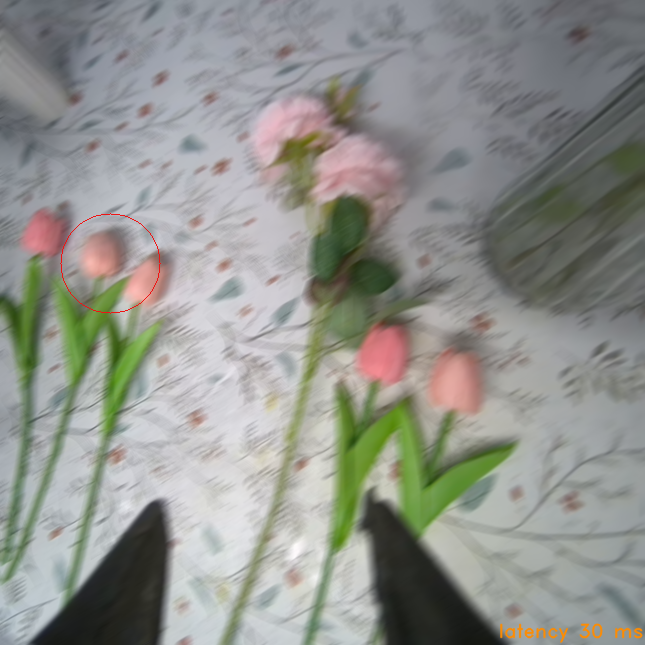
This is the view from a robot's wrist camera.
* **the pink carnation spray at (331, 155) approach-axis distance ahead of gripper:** 0.246 m
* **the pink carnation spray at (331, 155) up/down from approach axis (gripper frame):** 0.066 m up
